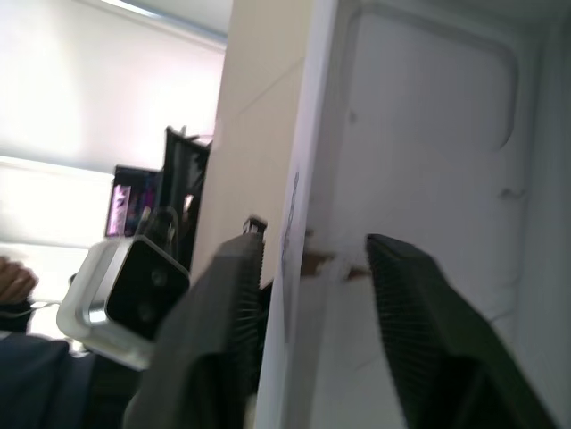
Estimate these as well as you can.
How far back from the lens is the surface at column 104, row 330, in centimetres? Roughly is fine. 14 centimetres
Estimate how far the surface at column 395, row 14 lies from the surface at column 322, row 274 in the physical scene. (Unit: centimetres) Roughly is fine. 9 centimetres
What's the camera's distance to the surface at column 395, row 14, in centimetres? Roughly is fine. 12 centimetres
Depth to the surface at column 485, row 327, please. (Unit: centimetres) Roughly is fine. 6 centimetres
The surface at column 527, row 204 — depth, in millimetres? 123 millimetres
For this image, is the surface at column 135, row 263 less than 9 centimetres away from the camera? no
